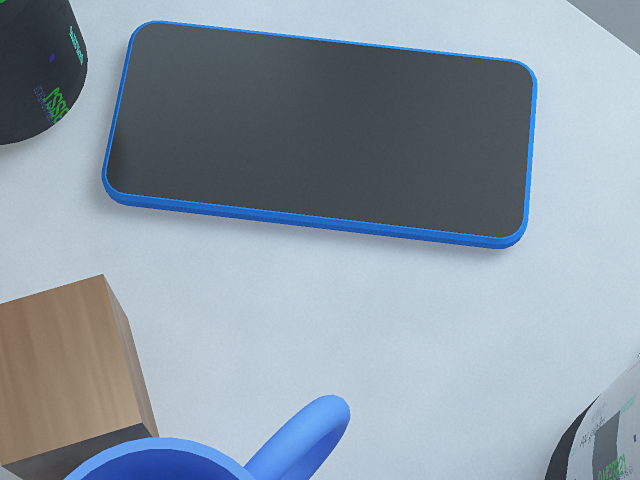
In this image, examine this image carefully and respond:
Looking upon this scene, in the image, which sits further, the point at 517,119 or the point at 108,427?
the point at 517,119

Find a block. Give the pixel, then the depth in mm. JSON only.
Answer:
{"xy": [68, 380], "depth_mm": 342}

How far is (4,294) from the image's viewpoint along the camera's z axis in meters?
0.40

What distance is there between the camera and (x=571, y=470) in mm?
334

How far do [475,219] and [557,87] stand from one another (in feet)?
0.22

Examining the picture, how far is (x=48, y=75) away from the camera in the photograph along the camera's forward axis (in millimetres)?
393

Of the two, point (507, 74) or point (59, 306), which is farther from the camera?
point (507, 74)

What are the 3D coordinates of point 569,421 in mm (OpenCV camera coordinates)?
(83, 61, 386)

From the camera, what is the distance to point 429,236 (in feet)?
1.32

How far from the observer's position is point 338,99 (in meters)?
0.42

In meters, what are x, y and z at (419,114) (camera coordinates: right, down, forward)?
(0.036, -0.045, 0.417)

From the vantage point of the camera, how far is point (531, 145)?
41.3cm

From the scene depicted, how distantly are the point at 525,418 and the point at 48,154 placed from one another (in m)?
0.19

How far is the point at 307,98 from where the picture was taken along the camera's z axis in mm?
419

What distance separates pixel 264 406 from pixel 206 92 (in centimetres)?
11.6

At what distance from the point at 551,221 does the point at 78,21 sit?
193 millimetres

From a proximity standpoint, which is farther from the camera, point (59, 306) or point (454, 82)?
point (454, 82)

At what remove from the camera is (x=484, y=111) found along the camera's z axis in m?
0.42
